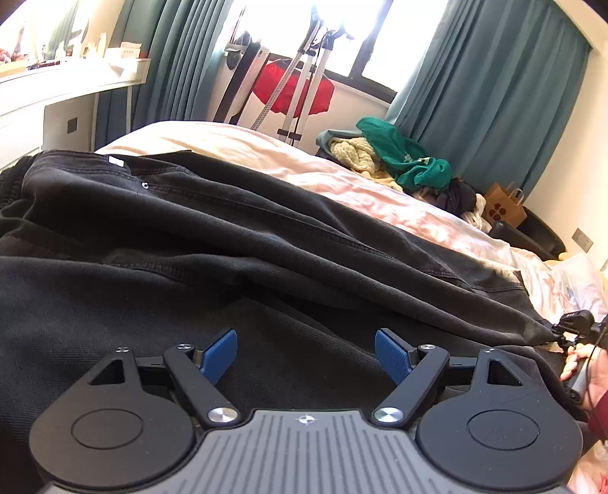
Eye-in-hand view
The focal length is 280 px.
lens-to-spot at pixel 482,323 distance: 34.0 centimetres
viewer distance to the spot at pixel 512,194: 140.6 centimetres
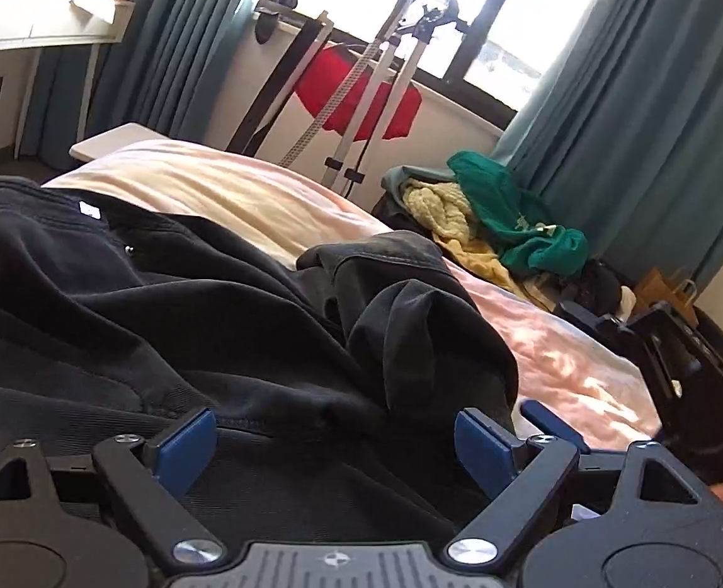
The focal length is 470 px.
lens-to-spot at pixel 131,106 distance: 159.1 centimetres
viewer distance to the spot at pixel 619,373: 71.3 centimetres
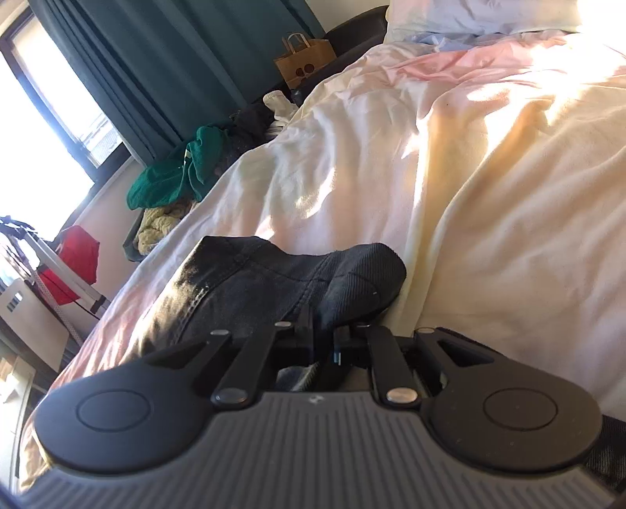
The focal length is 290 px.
lens-to-spot at pixel 148,163 distance: 121.2 centimetres
viewer distance to the spot at pixel 227,265: 23.2 centimetres
